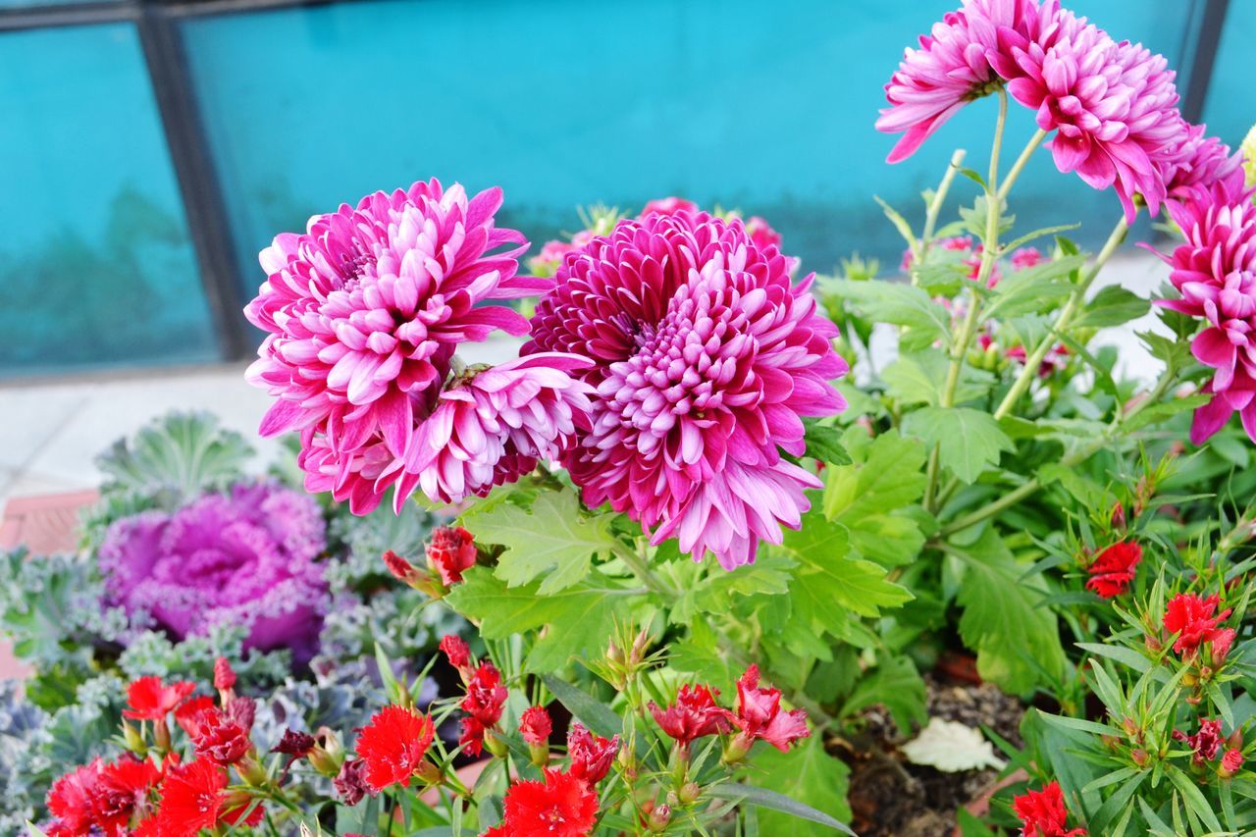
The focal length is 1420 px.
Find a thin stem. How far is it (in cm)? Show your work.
Position in the image: (973, 304)
Opposite edges: (928, 508), (1004, 93)
Size in the image = sqrt((1004 - 928)**2 + (508 - 93)**2) = 422 px
Physical size ~ 16.3 cm
Depth = focal length * physical size / size in the image = 1420 * 16.3 / 422 = 54.8 cm
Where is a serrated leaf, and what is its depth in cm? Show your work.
Position in the image: (538, 611)
Opposite edges: (447, 596), (612, 631)
Size in the image = sqrt((612 - 447)**2 + (631 - 596)**2) = 169 px
Physical size ~ 5.7 cm
Depth = focal length * physical size / size in the image = 1420 * 5.7 / 169 = 47.9 cm
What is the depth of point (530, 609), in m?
0.480
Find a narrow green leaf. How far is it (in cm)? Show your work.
Position in the image: (775, 804)
Opposite edges: (709, 788), (855, 832)
Size in the image = sqrt((855 - 709)**2 + (832 - 788)**2) = 152 px
Physical size ~ 4.4 cm
Depth = focal length * physical size / size in the image = 1420 * 4.4 / 152 = 41.1 cm
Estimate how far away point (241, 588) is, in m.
0.766
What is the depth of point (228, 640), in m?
0.720
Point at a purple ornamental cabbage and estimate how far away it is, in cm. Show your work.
Position in the image: (225, 565)
Opposite edges: (99, 555), (326, 581)
Size in the image = sqrt((326 - 99)**2 + (581 - 555)**2) = 228 px
Physical size ~ 12.6 cm
Depth = focal length * physical size / size in the image = 1420 * 12.6 / 228 = 78.5 cm
